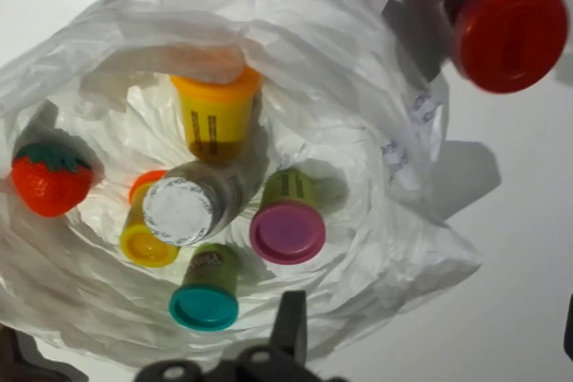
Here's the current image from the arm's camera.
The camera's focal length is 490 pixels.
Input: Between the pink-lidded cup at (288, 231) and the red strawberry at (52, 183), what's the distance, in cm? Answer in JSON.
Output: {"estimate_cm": 14.9}
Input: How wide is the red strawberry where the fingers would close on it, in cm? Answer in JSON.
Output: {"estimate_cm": 4.5}
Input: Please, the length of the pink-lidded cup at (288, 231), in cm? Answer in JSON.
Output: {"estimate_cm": 6.5}
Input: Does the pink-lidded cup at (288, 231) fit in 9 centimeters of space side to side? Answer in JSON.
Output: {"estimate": true}
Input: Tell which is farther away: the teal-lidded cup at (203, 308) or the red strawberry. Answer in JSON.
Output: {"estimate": "teal-lidded cup"}
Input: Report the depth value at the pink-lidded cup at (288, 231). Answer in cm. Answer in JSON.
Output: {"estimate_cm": 32.3}
